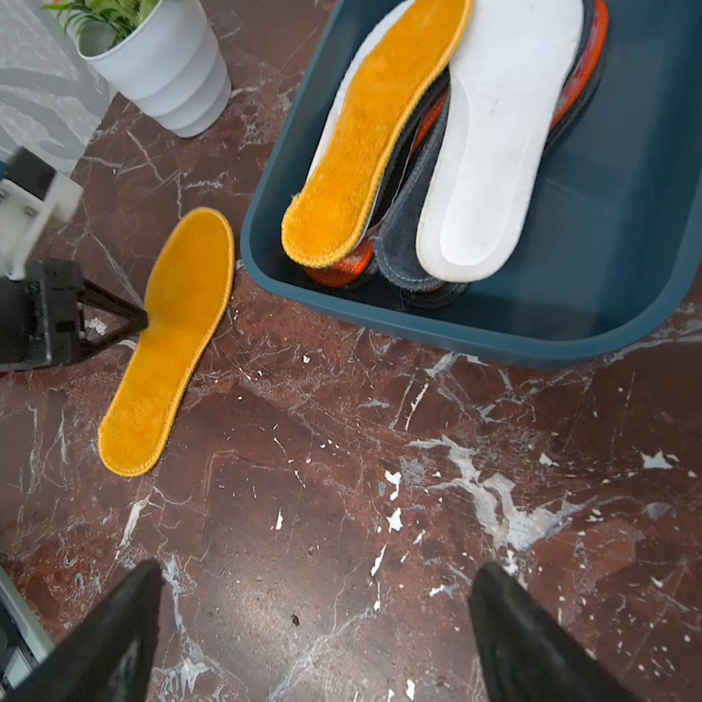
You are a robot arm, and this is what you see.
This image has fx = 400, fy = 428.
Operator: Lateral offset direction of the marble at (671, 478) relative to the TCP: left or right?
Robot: Right
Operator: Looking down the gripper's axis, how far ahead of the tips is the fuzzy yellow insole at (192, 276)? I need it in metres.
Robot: 0.314 metres
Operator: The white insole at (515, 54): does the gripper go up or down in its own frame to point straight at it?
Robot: Up
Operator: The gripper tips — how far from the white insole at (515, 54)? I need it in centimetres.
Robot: 31.0 centimetres
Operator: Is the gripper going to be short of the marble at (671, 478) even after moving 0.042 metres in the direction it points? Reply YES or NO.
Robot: YES
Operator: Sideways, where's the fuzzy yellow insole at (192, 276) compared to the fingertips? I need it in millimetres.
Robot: 122 millimetres left
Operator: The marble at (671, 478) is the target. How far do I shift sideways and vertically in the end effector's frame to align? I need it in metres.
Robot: 0.182 metres right, then 0.055 metres down
